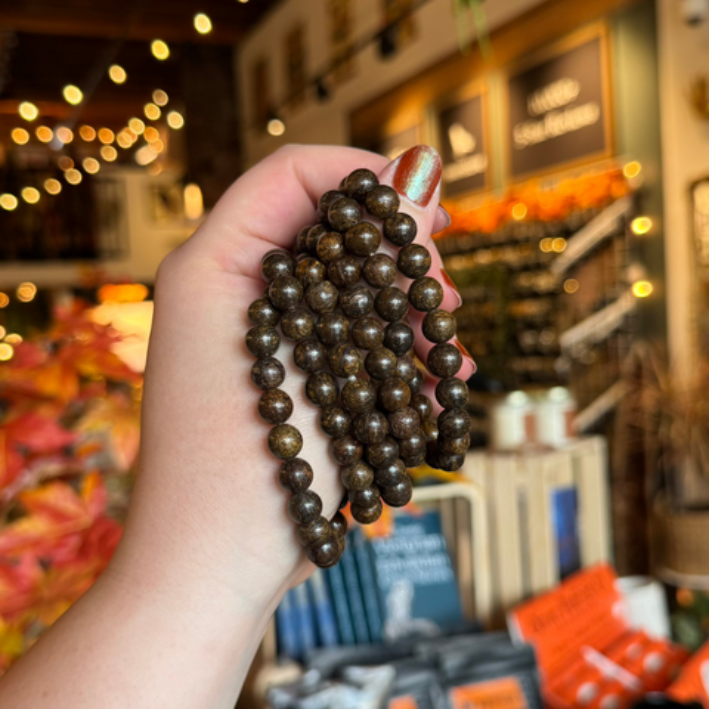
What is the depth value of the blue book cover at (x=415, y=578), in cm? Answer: Close to 172.1 cm.
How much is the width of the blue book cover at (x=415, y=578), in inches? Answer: 4.9 in or so.
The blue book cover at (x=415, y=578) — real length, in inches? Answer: Around 7.9 in long.
